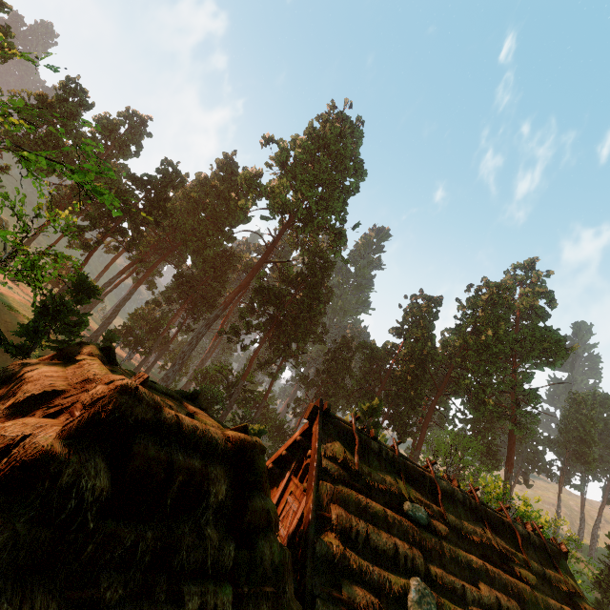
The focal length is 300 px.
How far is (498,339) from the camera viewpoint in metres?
47.3

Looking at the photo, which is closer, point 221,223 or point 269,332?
point 269,332

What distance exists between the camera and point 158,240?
48125 mm

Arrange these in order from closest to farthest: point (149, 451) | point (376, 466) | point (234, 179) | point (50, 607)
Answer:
1. point (50, 607)
2. point (149, 451)
3. point (376, 466)
4. point (234, 179)

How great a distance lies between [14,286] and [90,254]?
63.2 ft

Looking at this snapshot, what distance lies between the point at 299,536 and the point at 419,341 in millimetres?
48332

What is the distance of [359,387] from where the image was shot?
2147 inches

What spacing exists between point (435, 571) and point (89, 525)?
926cm

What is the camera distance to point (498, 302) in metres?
51.9

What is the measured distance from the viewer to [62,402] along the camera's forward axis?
4.18 m

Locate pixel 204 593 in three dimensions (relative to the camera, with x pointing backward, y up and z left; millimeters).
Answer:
(-3869, -3658, 1276)

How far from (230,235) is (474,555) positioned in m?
46.3

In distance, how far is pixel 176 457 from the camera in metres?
4.27

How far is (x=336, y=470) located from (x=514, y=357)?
5639 cm

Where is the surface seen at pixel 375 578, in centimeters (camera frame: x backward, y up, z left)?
(-724, -648, -166)

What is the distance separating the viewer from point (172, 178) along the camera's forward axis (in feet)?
132

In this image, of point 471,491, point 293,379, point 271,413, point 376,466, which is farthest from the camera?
point 293,379

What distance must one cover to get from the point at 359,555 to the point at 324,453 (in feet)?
8.35

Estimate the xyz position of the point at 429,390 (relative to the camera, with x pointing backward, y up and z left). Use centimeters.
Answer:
(-5538, -1549, -2258)

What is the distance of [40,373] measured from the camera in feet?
15.7

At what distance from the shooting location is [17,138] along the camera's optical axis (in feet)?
109

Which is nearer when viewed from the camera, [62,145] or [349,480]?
[349,480]

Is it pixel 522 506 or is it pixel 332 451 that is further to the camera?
pixel 522 506
